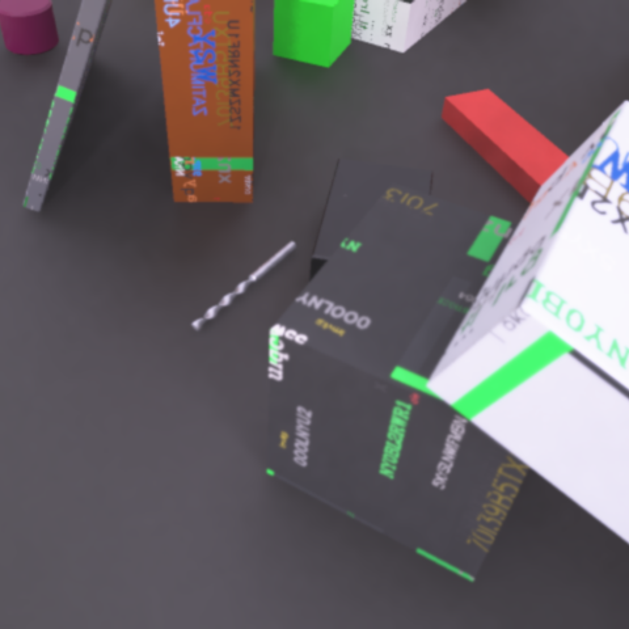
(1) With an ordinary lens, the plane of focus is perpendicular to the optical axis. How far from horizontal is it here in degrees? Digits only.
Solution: 45
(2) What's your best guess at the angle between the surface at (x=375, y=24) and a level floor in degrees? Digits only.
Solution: 90
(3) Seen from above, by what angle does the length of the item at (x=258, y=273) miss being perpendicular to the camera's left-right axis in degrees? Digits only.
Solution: 32
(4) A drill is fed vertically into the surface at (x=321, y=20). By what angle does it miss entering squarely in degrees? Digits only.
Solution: 90
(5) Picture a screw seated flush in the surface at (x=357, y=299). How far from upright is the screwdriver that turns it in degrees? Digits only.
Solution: 0
